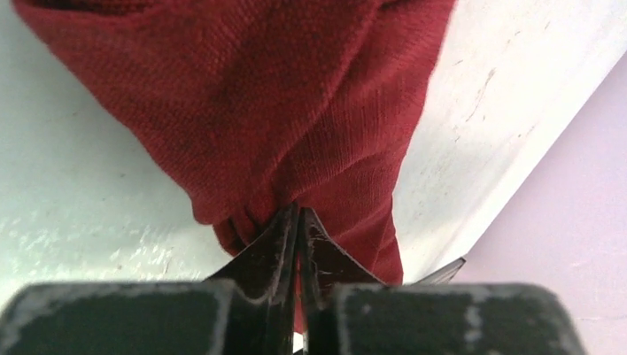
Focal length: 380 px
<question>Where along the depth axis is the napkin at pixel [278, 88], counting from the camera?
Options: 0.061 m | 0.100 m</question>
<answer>0.100 m</answer>
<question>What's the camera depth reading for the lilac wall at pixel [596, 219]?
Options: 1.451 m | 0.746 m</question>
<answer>0.746 m</answer>
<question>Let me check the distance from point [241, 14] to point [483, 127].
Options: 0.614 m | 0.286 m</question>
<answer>0.286 m</answer>
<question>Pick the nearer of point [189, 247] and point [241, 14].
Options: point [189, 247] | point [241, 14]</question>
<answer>point [241, 14]</answer>
